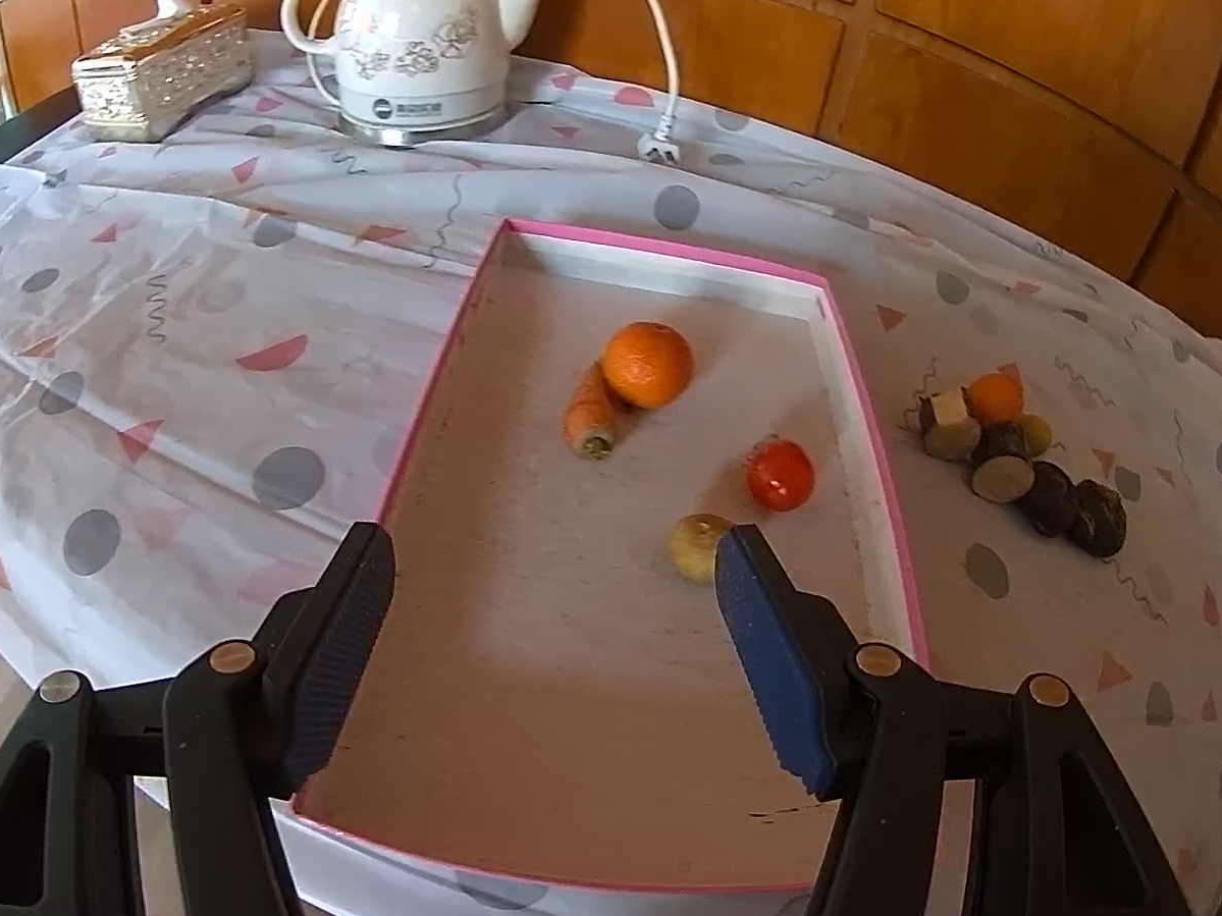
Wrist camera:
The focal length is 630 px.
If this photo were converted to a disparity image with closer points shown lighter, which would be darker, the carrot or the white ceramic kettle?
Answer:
The white ceramic kettle
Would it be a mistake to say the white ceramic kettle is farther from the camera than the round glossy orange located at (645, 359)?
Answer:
No
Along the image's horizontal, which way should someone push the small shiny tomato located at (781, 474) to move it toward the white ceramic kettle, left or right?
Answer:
Left
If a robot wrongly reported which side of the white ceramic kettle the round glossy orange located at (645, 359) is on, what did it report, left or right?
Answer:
Left
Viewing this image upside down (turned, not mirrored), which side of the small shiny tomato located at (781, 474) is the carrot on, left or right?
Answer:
Right
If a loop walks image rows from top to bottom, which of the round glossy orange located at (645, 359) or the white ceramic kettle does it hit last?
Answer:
The round glossy orange
